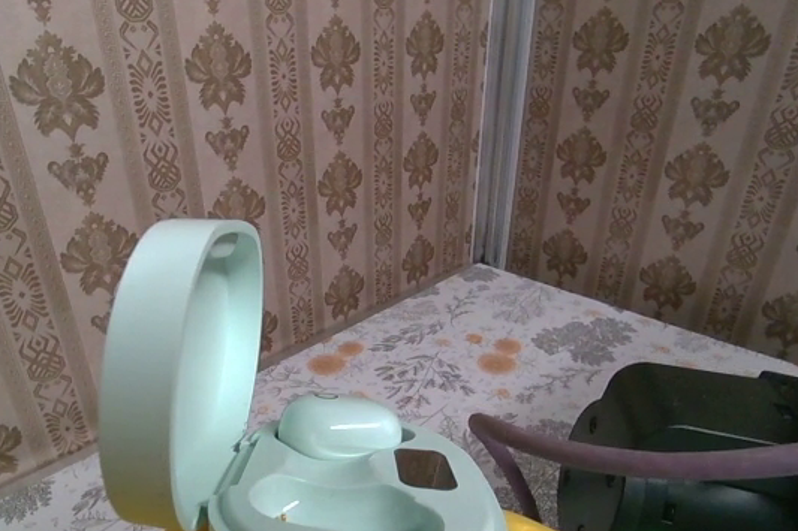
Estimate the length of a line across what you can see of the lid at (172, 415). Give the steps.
Real span ~ 3.6 cm
Edge pixels: (158, 526), (199, 220)
Span in pixels = sqrt((199 - 158)**2 + (526 - 220)**2) = 309 px
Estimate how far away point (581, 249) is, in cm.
80.4
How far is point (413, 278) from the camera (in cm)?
82.7
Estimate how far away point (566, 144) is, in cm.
76.5
